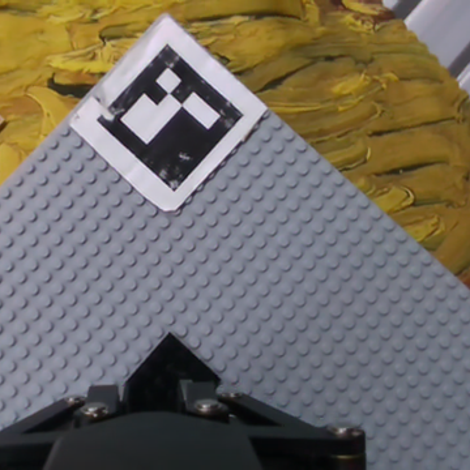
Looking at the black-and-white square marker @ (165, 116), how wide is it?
My estimate is 6.8cm.
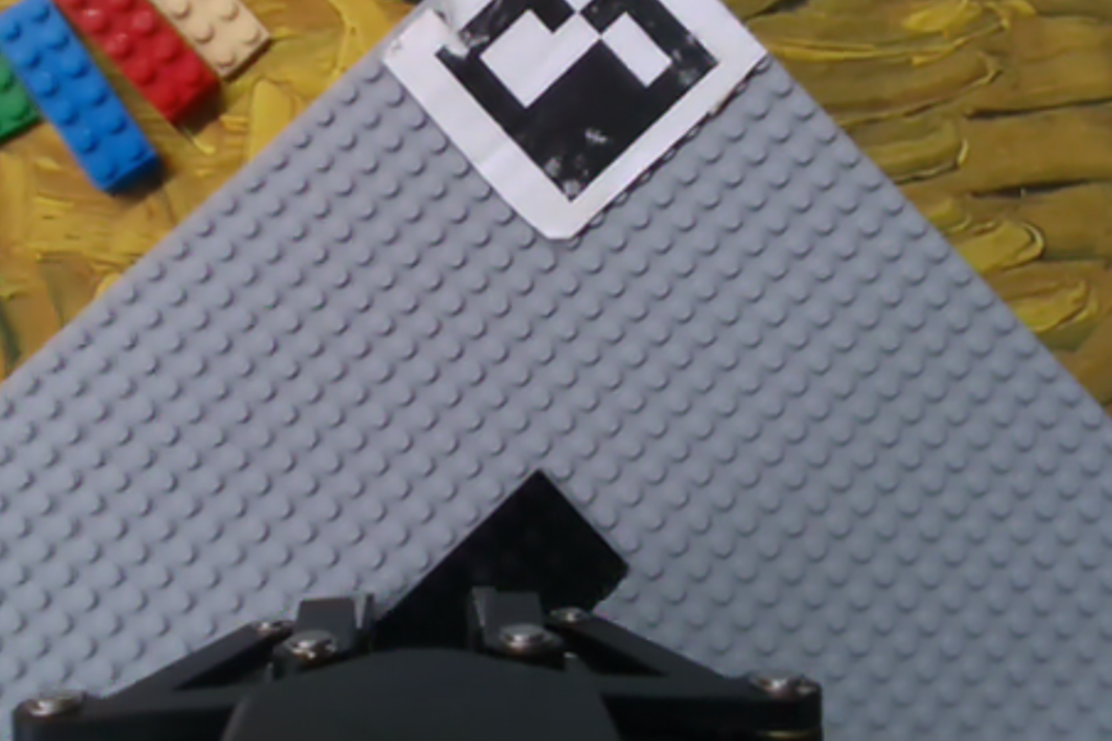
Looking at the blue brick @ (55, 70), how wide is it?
My estimate is 1.6cm.
